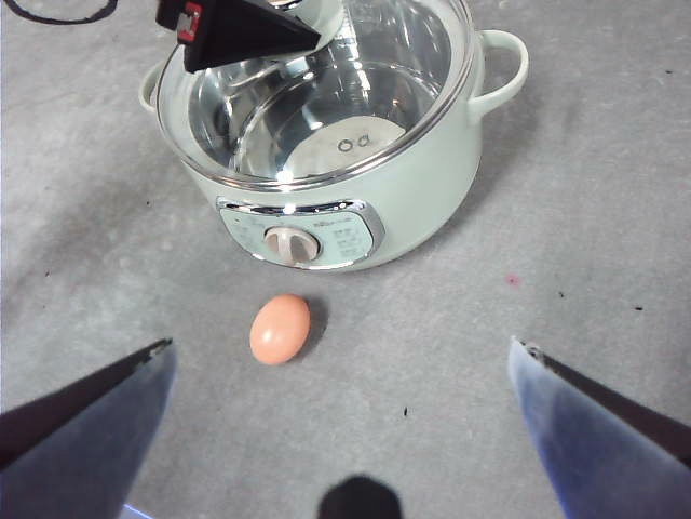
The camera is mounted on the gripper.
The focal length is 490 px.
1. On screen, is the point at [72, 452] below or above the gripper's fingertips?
Below.
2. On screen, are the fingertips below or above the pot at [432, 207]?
Below.
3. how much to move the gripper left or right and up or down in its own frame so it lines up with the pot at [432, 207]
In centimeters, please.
Right by 5.9cm, then down by 2.4cm.
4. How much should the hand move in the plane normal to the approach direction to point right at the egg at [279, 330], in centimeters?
Left by 5.7cm, then down by 11.3cm.
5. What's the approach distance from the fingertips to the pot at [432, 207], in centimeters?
23.8cm.
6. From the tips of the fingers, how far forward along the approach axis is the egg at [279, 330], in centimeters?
21.1cm.
